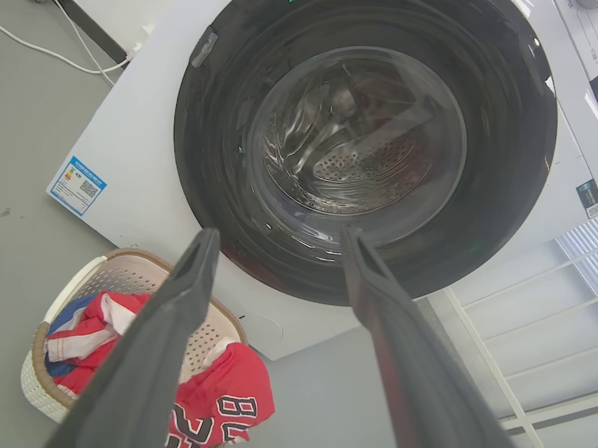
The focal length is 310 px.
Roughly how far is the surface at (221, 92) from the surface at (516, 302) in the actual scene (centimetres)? about 199.7 cm
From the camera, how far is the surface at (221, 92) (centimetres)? about 37.9 cm
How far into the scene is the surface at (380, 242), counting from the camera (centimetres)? about 51.8 cm
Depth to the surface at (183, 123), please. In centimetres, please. about 40.2 cm
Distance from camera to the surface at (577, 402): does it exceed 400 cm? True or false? false
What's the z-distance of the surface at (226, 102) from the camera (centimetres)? about 38.9 cm
